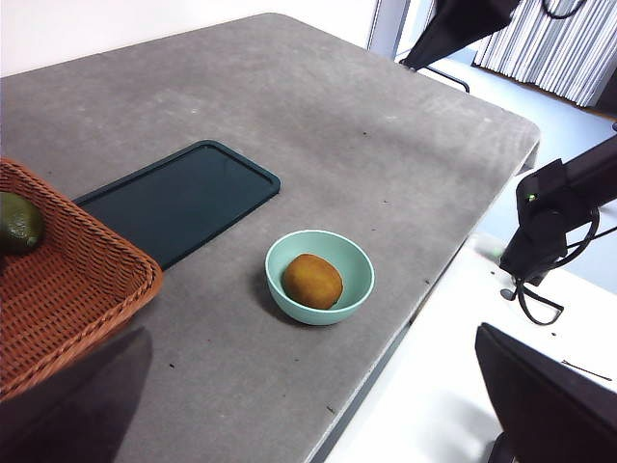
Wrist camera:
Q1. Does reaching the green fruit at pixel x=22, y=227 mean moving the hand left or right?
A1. Left, as far as I can tell.

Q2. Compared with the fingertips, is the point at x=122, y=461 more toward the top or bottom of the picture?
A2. The point at x=122, y=461 is closer to the bottom edge than the fingertips.

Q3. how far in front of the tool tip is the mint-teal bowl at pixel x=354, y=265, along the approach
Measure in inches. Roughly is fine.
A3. Looks like 14 inches.

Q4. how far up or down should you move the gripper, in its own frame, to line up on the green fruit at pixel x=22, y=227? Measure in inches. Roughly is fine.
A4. The gripper's vertical error to the green fruit at pixel x=22, y=227, expressed in its own frame, is 3 inches down.

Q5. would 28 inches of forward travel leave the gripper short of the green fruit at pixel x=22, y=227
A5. no

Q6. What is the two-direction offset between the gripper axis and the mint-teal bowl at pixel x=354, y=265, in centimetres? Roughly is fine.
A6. Shift 4 centimetres to the right and 14 centimetres down.

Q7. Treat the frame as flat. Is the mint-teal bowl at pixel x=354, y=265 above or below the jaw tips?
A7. The mint-teal bowl at pixel x=354, y=265 appears above the jaw tips in the frame.

